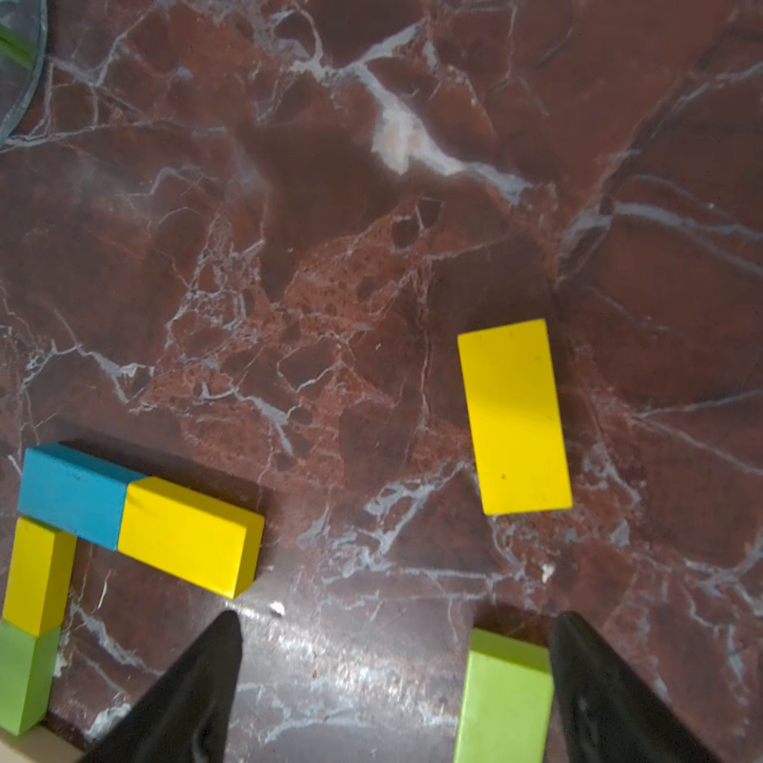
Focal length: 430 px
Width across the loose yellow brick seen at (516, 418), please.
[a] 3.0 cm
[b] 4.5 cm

a

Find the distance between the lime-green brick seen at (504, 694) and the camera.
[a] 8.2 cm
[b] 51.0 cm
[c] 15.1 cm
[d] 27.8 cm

c

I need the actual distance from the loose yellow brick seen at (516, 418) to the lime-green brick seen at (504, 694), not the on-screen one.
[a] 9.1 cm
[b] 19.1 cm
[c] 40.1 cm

a

